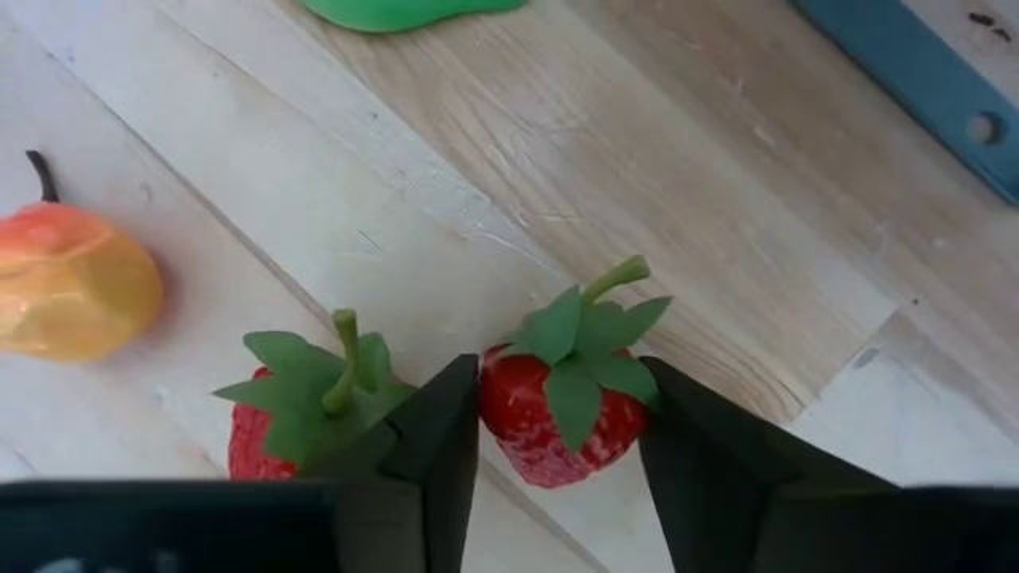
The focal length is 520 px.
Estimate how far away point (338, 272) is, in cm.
11.8
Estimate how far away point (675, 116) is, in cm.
11.5
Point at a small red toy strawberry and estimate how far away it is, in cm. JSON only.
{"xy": [567, 389], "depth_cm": 8.9}
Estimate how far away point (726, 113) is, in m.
0.12
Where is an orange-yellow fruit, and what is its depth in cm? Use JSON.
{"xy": [80, 272], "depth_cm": 9.6}
